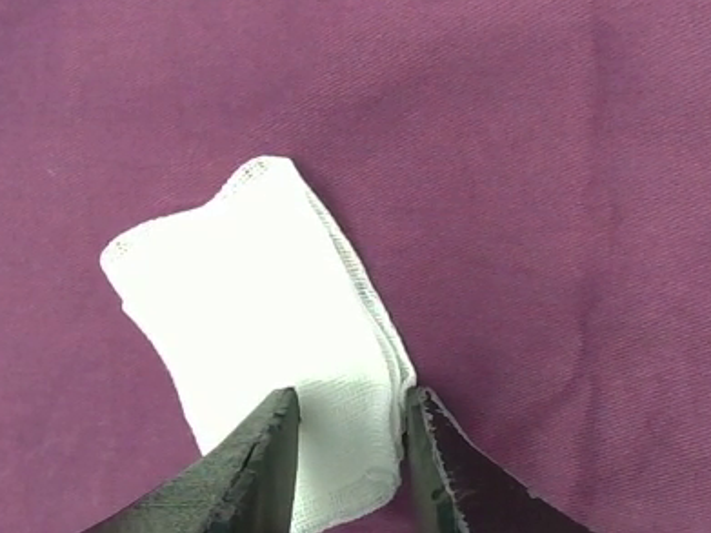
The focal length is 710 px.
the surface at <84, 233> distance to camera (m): 0.172
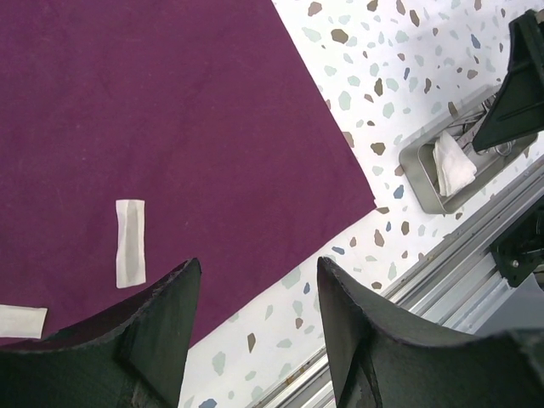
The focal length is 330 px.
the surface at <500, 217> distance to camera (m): 0.445
